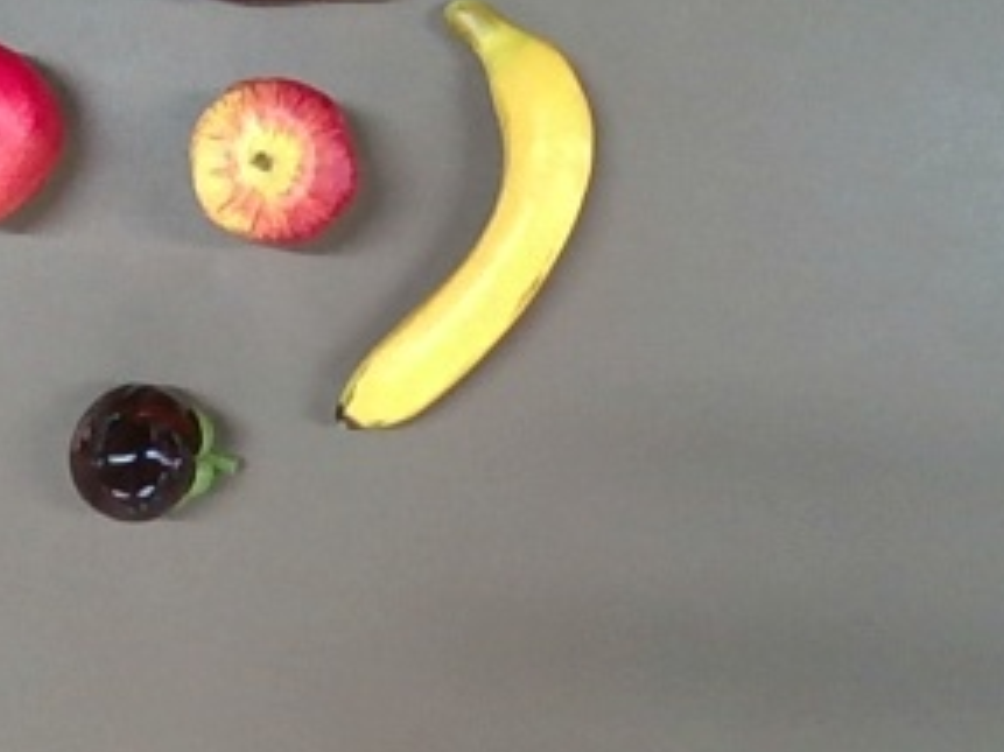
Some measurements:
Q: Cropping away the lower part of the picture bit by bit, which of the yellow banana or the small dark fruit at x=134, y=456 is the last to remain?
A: the yellow banana
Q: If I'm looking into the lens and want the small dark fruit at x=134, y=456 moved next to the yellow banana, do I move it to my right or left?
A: left
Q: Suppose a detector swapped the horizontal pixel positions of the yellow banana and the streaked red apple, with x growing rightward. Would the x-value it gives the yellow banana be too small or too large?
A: too small
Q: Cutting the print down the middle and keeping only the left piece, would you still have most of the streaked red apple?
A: yes
